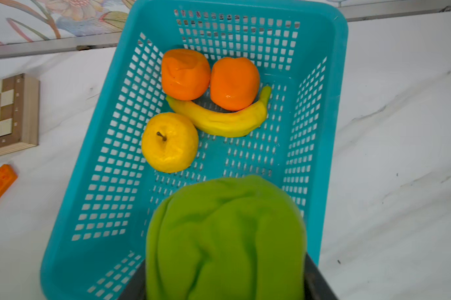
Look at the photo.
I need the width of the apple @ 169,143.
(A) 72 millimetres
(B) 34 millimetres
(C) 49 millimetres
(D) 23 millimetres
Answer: A
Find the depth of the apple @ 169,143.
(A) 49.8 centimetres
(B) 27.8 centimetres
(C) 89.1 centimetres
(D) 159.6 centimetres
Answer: B
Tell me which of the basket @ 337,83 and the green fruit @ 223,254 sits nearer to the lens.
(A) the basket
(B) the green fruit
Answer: B
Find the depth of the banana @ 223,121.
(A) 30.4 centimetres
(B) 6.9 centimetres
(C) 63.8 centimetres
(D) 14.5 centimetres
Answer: A
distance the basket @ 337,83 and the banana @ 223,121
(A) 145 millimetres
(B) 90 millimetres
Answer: A
